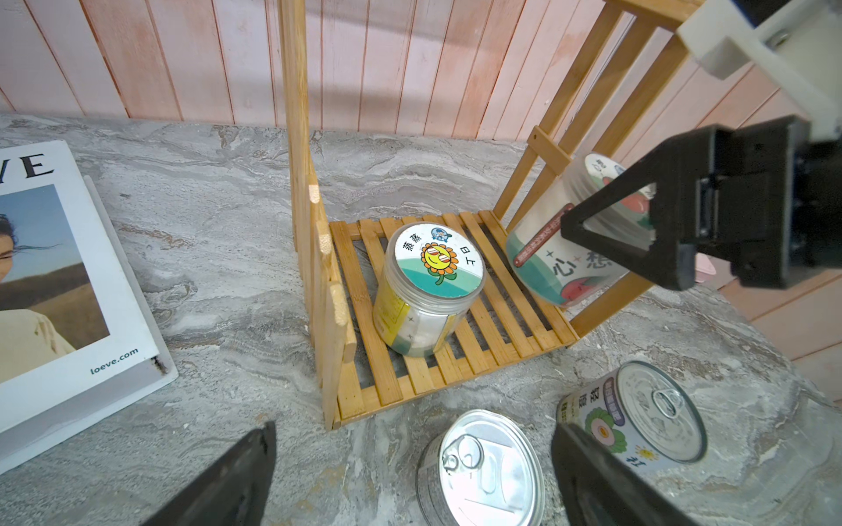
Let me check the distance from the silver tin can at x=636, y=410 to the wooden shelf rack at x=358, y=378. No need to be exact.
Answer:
22 cm.
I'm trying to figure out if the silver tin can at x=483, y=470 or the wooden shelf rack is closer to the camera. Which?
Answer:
The silver tin can.
